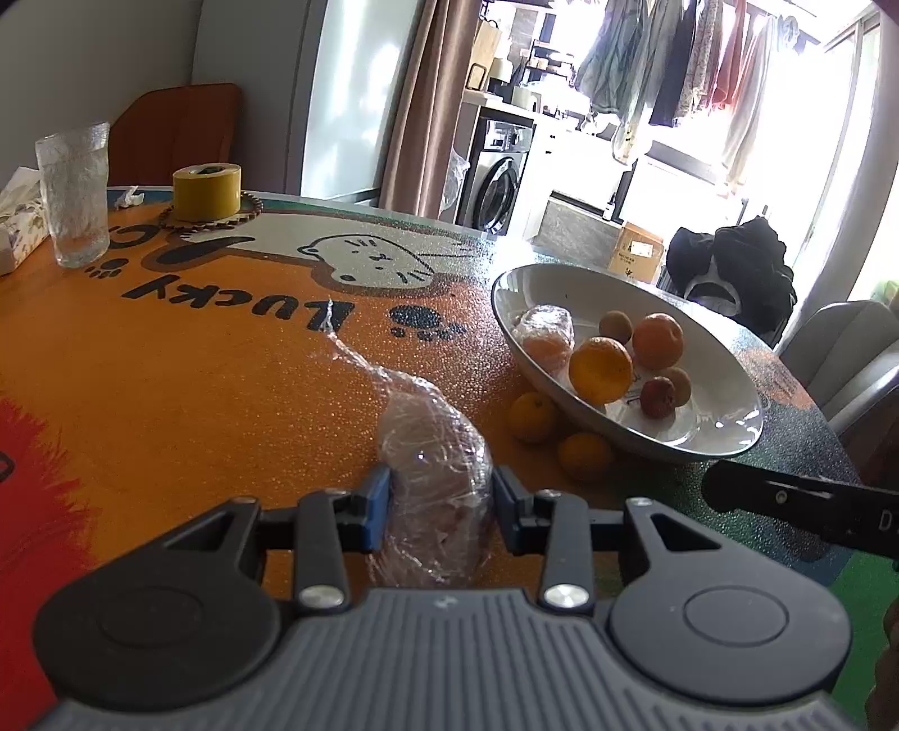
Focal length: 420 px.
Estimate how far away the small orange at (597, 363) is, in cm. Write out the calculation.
Real size ~ 3.8 cm
Edges: (586, 340), (616, 400)
Size in the image = sqrt((616 - 586)**2 + (400 - 340)**2) = 67 px
Depth = focal length * real size / size in the image = 420 * 3.8 / 67 = 23.8 cm
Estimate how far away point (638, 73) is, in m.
1.42
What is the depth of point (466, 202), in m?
1.58
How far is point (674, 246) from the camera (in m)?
1.05
